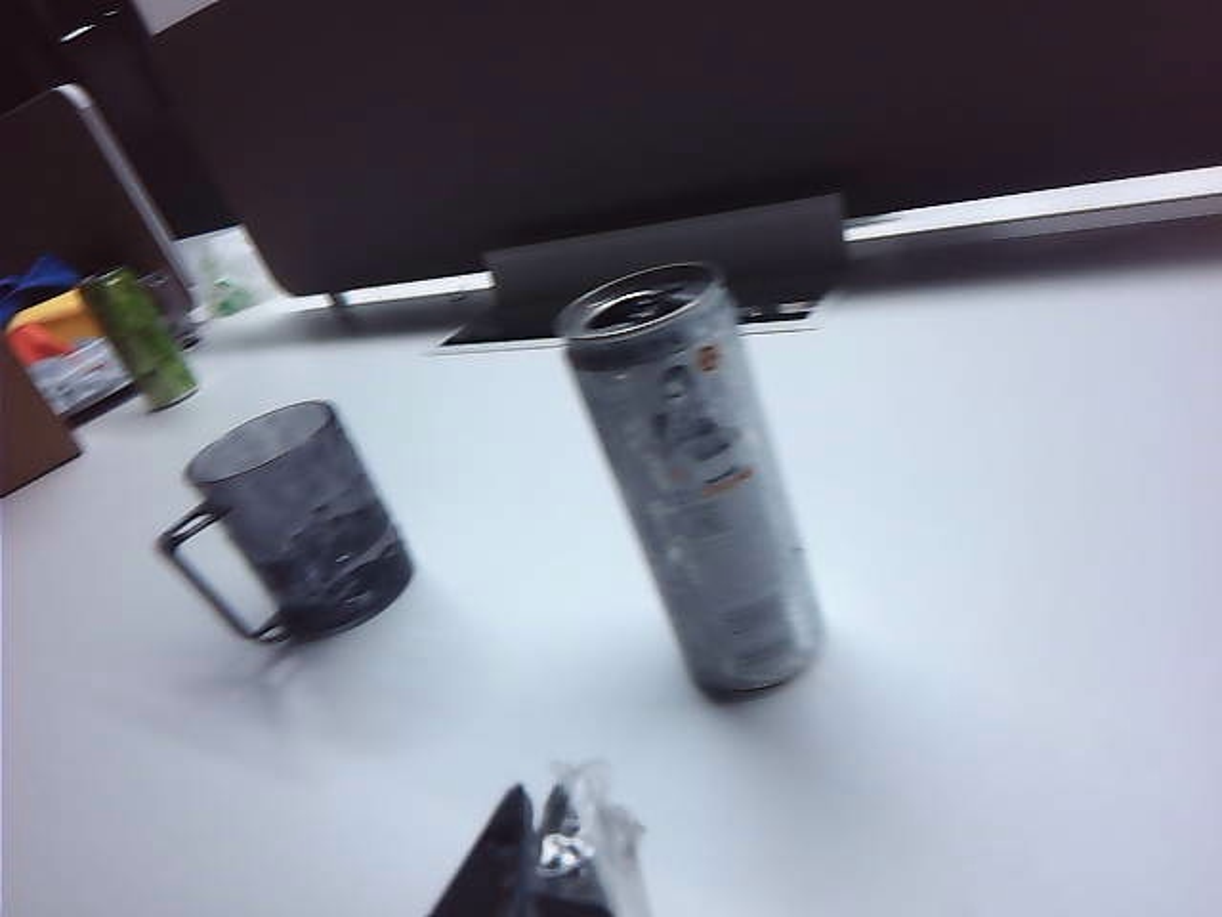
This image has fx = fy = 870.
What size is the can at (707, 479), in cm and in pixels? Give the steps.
True span ≈ 15.2 cm
Edges: (630, 275), (784, 680)
Apparent span = √((784 - 630)² + (680 - 275)²) = 433 px
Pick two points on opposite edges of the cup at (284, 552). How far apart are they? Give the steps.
True span ≈ 11.5 cm
Edges: (224, 435), (327, 634)
Apparent span = √((327 - 224)² + (634 - 435)²) = 224 px
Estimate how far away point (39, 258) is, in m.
1.165
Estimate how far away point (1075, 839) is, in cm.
23.2
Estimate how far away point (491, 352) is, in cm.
74.6
